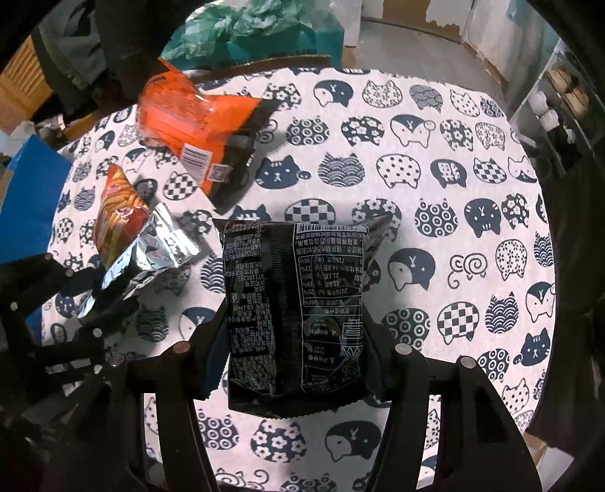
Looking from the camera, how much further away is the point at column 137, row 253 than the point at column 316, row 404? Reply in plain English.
The point at column 137, row 253 is 5.5 centimetres farther back.

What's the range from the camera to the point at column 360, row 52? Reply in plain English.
74.3 centimetres from the camera.

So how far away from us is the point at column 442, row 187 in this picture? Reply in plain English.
Maybe 17.1 centimetres.

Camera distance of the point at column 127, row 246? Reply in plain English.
The point at column 127, row 246 sits about 14.3 centimetres away.

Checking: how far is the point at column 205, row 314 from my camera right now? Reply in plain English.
It's about 17.1 centimetres away.

